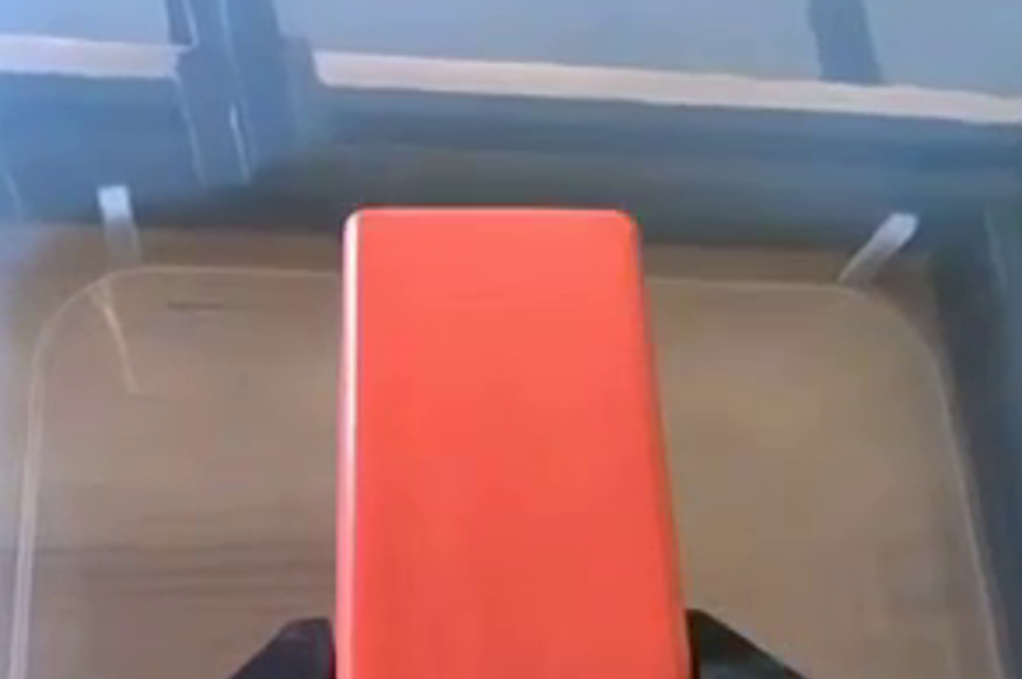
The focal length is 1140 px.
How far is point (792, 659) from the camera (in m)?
0.206
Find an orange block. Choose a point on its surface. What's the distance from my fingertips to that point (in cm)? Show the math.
Where the fingertips would meet: pixel (497, 666), depth ~ 10.9 cm
Orange block: pixel (509, 614), depth ~ 9.4 cm
Ahead = object depth - fingertip depth = 9.4 - 10.9 = -1.5 cm
Right of the fingertips ~ 0.0 cm
Down from the fingertips ~ -0.7 cm
Straight-line distance = sqrt(ahead**2 + right**2 + down**2) = sqrt((-1.5)**2 + 0.0**2 + (-0.7)**2) = 1.7 cm
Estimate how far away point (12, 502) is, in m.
0.201
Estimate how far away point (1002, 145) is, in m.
0.201
